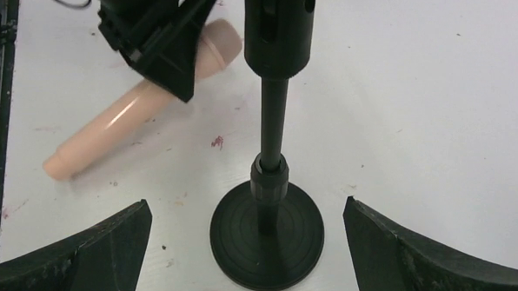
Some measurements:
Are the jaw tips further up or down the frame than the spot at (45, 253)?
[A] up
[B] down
A

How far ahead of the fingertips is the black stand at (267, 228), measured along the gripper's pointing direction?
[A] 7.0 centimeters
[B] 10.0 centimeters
A

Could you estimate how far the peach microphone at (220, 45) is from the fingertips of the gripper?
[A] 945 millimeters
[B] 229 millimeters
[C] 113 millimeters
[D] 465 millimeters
B

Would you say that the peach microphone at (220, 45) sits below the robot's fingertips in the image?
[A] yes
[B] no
B

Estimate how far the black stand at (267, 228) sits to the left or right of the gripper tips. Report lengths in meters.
0.013 meters to the right

